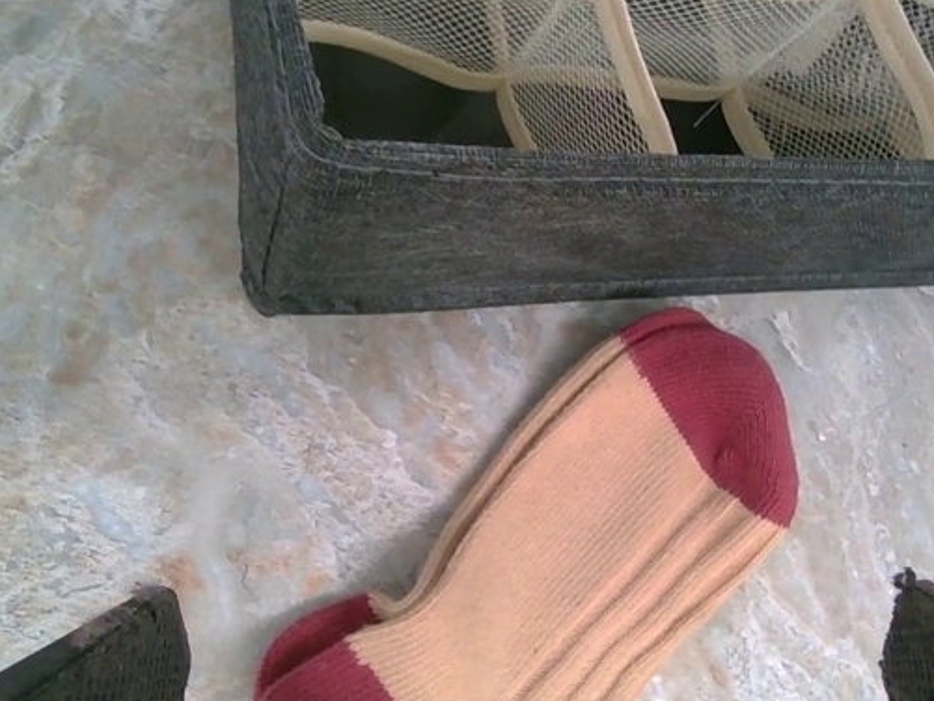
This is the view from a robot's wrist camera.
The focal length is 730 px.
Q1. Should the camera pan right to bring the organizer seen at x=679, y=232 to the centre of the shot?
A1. yes

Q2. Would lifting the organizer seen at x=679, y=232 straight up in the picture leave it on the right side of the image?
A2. yes

